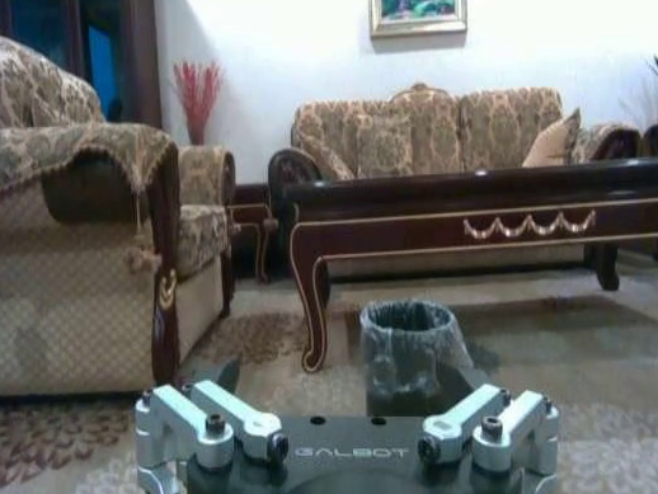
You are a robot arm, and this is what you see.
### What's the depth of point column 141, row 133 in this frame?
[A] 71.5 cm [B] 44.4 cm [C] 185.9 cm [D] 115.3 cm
D

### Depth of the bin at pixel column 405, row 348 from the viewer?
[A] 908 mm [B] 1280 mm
A

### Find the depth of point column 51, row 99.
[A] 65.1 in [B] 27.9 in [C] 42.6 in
A

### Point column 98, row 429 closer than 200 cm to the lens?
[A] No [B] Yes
B

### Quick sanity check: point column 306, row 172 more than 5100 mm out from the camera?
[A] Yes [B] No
B

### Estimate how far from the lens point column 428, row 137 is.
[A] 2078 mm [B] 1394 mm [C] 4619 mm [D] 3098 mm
D

